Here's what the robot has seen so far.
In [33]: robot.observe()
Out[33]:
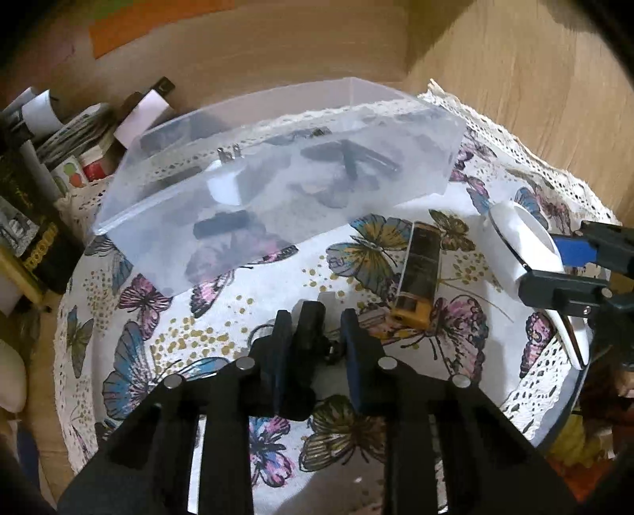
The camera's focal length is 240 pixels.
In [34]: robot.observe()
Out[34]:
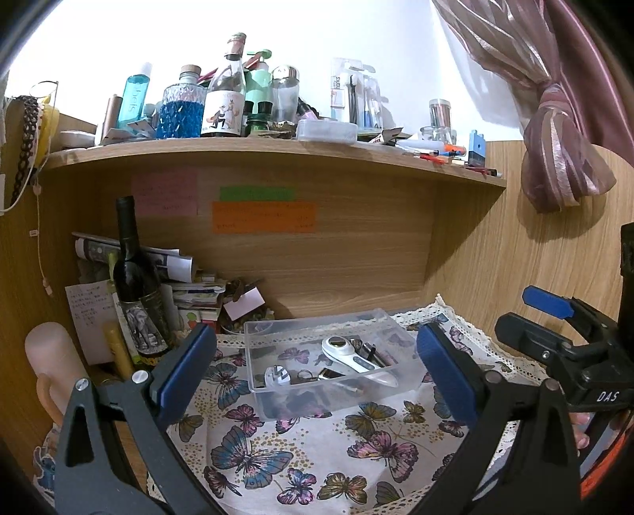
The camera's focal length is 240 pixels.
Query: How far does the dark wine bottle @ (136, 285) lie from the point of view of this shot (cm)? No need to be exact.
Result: About 25 centimeters
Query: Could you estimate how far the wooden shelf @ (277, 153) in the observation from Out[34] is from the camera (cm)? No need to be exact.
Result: About 25 centimeters
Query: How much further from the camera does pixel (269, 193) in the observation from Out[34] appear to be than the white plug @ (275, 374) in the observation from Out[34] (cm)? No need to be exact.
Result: About 13 centimeters
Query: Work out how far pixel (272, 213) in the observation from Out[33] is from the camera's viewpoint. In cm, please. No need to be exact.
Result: About 14 centimeters
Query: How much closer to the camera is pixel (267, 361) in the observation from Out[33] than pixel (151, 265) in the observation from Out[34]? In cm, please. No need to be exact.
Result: 20 centimeters
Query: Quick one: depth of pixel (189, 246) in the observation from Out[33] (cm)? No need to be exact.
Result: About 12 centimeters
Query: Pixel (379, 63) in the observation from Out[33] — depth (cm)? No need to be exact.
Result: About 34 centimeters
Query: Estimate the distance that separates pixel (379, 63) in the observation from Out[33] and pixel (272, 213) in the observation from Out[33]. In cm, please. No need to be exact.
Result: About 41 centimeters
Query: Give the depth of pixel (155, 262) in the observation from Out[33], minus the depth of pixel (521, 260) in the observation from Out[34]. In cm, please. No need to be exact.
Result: -22 centimeters
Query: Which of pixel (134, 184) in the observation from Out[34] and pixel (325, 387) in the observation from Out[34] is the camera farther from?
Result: Pixel (134, 184) in the observation from Out[34]
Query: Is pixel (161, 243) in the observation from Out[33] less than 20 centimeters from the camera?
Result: Yes
